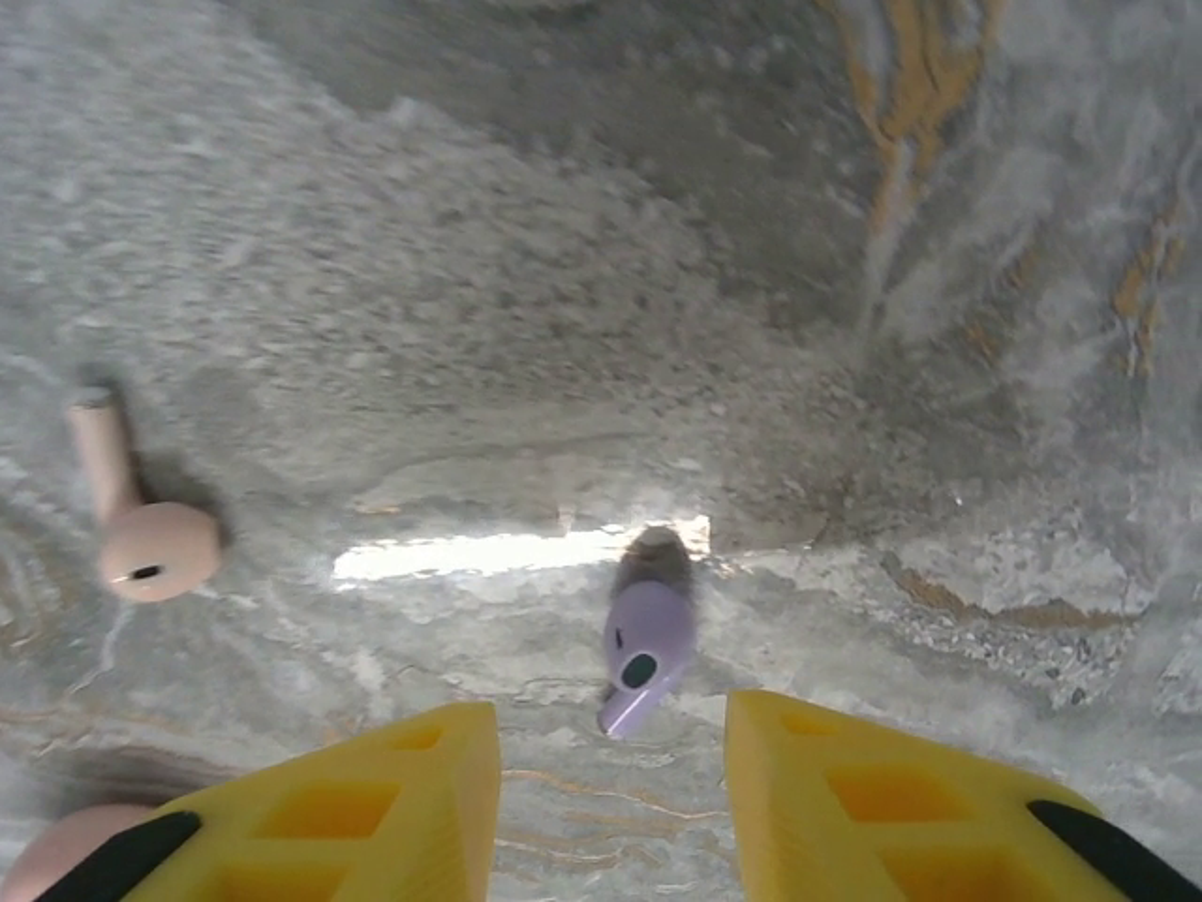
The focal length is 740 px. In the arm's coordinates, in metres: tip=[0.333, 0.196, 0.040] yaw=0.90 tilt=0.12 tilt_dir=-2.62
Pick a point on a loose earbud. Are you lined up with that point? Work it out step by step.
Loose earbud: pixel (643, 653)
Spot straight below the gripper: (624, 644)
Gap right in the image: about 0.002 m
Gap up in the image: about -0.001 m
Image right, in the arm's axes = (cos(yaw), sin(yaw)) = (cos(0.90), sin(0.90)) = (0.622, 0.783)
Image up, in the arm's axes = (-sin(yaw), cos(yaw)) = (-0.783, 0.622)
Move = gap right * image right + gap up * image up = 0.002 * (0.622, 0.783) + (-0.001) * (-0.783, 0.622) = (0.002, 0.001) m
Target = tip + move = (0.333, 0.196) + (0.002, 0.001) = (0.335, 0.197) m
Distance to move = sqrt(0.002^2 + 0.001^2) = 0.002 m
Lined up (within 0.02 m)? 0.002 < 0.02, so yes
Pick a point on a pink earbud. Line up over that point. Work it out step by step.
Pink earbud: pixel (132, 523)
Spot straight below the gripper: (624, 644)
Gap right in the image: about -0.073 m
Gap up in the image: about 0.018 m
Image right, in the arm's axes = (cos(yaw), sin(yaw)) = (cos(0.90), sin(0.90)) = (0.622, 0.783)
Image up, in the arm's axes = (-sin(yaw), cos(yaw)) = (-0.783, 0.622)
Move = gap right * image right + gap up * image up = -0.073 * (0.622, 0.783) + 0.018 * (-0.783, 0.622) = (-0.059, -0.046) m
Target = tip + move = (0.333, 0.196) + (-0.059, -0.046) = (0.274, 0.150) m
Distance to move = sqrt((-0.059)^2 + (-0.046)^2) = 0.075 m
Already lined up (within 0.02 m)? 0.075 >= 0.02, so no
